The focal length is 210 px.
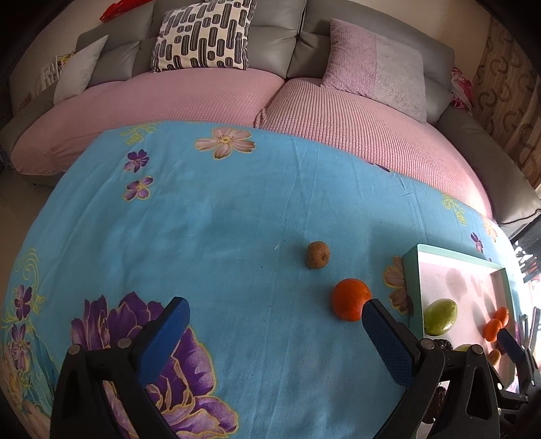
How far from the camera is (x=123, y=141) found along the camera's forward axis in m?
0.26

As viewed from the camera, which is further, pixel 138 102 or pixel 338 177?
pixel 138 102

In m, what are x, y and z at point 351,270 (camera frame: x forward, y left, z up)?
(0.203, -0.080, -0.034)

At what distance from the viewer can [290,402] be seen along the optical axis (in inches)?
5.08

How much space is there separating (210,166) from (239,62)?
0.58 m

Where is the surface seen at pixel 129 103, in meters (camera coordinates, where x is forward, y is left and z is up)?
(0.366, 0.389, 0.363)

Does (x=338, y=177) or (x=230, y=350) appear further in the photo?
(x=338, y=177)

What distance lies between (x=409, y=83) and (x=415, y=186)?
514mm

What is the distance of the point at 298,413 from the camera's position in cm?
12.4

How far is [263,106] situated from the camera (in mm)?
460

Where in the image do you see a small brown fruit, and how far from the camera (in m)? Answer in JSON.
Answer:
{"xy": [317, 255], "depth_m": 0.188}

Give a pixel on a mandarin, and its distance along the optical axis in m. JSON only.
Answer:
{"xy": [350, 299], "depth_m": 0.158}

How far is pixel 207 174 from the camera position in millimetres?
242

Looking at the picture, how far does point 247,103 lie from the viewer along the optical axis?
0.41 meters

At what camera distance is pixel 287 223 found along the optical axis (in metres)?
0.22

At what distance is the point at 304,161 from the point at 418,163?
299 millimetres

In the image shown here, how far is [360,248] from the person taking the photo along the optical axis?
0.720ft

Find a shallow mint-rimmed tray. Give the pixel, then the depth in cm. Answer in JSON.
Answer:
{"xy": [414, 270], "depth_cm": 18.6}

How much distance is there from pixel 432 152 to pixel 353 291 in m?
0.50
